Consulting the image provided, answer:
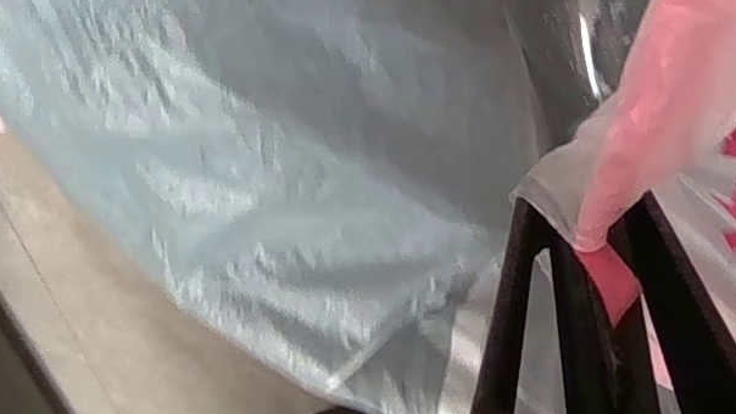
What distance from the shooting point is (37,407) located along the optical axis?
2.999 ft

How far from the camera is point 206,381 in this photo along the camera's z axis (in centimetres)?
78.5

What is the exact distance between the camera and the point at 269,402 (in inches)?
30.23

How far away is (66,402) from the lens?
0.919 m

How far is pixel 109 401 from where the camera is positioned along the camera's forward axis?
88.0 cm

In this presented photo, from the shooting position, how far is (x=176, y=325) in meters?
0.754

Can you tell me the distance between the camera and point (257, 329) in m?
0.207

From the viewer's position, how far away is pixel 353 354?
0.205 m

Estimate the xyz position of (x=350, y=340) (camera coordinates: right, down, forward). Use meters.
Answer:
(-0.004, 0.034, 0.205)

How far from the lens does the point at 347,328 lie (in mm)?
204
